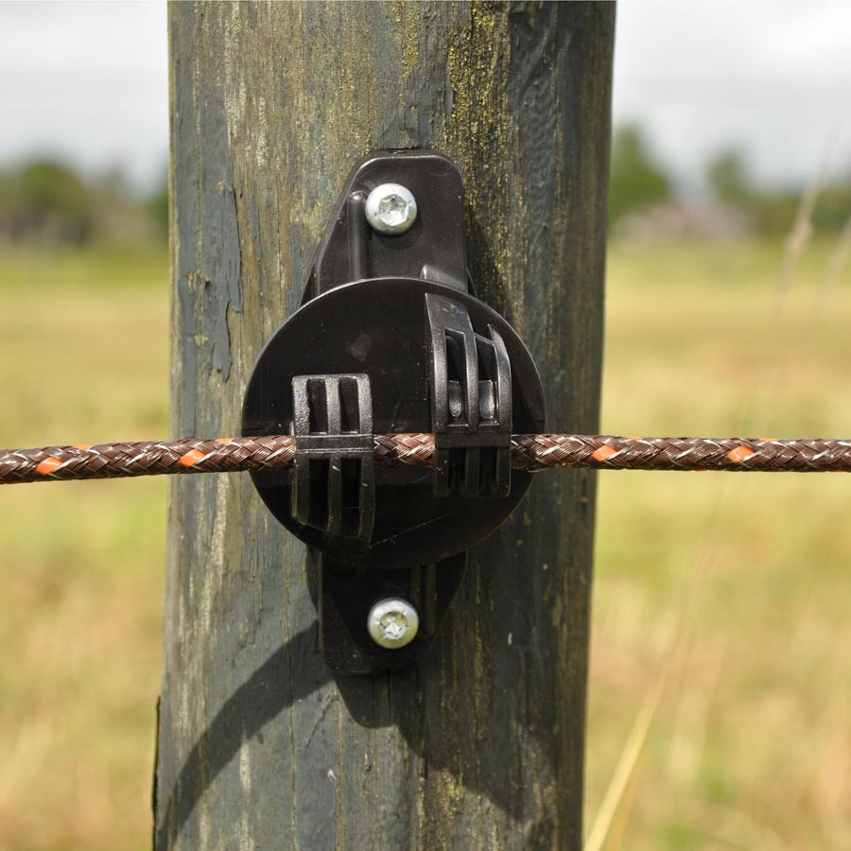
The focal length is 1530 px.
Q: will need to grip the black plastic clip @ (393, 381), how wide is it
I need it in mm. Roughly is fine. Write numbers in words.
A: fifty-five millimetres
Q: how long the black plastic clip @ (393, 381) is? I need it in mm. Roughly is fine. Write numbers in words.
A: ninety-eight millimetres
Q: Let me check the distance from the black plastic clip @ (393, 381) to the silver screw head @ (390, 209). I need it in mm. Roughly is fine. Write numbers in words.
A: thirty-four millimetres
